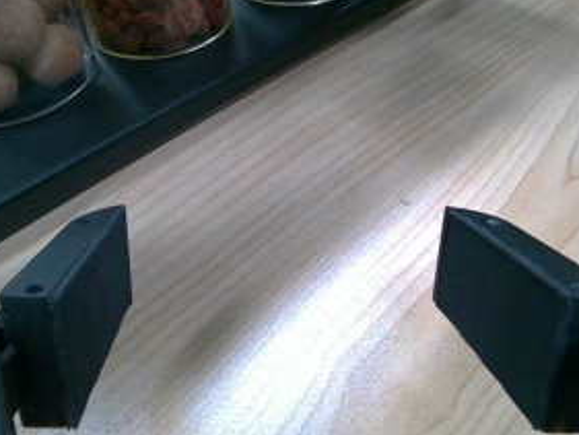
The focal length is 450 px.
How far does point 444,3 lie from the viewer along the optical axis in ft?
0.98

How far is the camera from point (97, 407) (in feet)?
0.43

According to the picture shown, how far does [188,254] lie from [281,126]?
8.3cm

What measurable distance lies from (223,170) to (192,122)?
0.121 feet

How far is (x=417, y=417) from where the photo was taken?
0.14 meters

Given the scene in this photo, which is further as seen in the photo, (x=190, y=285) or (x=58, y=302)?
(x=190, y=285)

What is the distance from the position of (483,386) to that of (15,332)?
130 millimetres

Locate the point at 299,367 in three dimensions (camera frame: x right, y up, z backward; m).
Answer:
(0.003, -0.047, -0.143)

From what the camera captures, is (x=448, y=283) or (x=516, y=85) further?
(x=516, y=85)

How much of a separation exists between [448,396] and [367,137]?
0.12 meters

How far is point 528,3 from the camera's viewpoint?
300mm

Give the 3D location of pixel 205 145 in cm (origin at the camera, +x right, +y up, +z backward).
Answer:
(-4.0, 3.4, -20.8)

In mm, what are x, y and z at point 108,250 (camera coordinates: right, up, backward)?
(-37, -7, -88)

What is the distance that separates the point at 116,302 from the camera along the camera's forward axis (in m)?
0.09

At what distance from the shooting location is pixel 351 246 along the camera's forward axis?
0.568ft

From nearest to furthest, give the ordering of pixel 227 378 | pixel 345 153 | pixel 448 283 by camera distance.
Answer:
pixel 448 283 → pixel 227 378 → pixel 345 153

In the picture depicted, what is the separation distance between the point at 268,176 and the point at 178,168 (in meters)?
0.04

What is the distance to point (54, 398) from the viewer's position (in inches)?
2.75

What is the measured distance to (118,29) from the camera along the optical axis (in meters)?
0.21

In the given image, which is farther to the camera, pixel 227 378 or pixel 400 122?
pixel 400 122

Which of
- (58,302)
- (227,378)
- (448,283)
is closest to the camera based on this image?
(58,302)

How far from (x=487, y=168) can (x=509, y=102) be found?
0.05 m

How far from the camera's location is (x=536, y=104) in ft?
0.76
